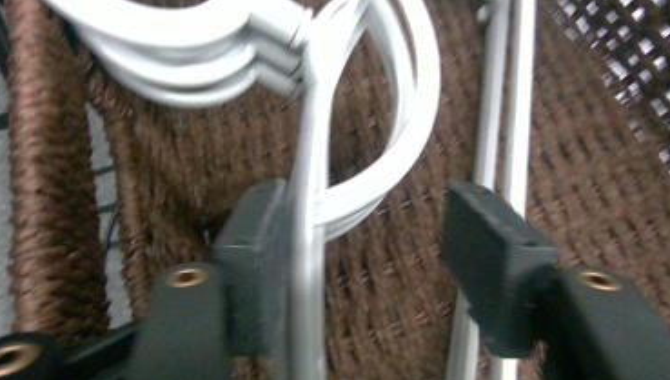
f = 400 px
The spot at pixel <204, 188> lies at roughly 7.9 in from the camera.
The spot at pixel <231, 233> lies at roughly 3.0 in from the camera.
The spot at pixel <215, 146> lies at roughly 8.3 in from the camera.
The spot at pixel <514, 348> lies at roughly 3.0 in from the camera.
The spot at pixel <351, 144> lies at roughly 8.6 in from the camera.
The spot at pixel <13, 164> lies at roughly 3.0 in from the camera.
